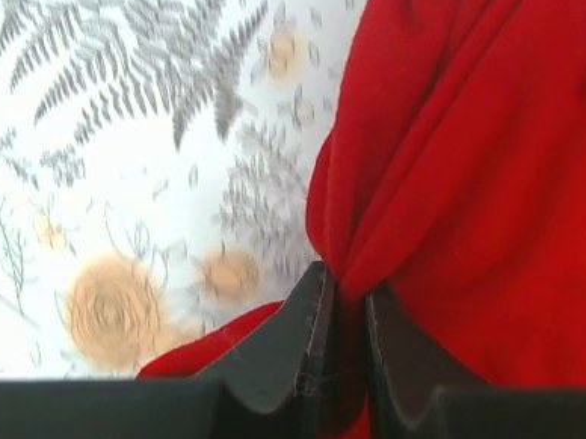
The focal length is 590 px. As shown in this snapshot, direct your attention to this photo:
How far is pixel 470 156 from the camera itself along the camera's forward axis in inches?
5.35

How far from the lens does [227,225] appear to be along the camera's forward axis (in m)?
0.22

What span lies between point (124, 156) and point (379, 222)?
134mm

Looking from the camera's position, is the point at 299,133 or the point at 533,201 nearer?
the point at 533,201

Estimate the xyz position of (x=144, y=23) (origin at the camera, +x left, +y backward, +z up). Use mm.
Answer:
(55, -224, 73)

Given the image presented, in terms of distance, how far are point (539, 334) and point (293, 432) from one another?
0.09 m

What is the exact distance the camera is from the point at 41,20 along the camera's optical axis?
9.51 inches

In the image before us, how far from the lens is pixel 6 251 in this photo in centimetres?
25.8

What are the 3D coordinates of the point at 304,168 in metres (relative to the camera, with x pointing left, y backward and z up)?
(-0.004, -0.205, 0.018)

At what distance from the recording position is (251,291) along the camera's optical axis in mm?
217

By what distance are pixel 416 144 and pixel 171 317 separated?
5.25 inches

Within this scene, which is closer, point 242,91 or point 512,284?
point 512,284

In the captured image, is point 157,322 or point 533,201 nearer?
point 533,201

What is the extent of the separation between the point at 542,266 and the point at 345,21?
0.342 ft

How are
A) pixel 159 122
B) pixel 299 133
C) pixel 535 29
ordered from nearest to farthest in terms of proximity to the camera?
pixel 535 29 < pixel 299 133 < pixel 159 122

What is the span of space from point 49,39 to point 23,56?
0.047ft

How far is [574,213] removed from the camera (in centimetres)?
13.8

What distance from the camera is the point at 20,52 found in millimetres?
247

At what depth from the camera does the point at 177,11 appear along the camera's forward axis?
21.8 centimetres

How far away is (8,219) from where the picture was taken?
0.841 ft

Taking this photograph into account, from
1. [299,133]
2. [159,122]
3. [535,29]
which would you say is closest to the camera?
[535,29]

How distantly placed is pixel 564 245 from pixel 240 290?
0.387 feet

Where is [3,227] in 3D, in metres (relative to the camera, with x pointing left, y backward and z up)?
(0.120, -0.258, -0.003)
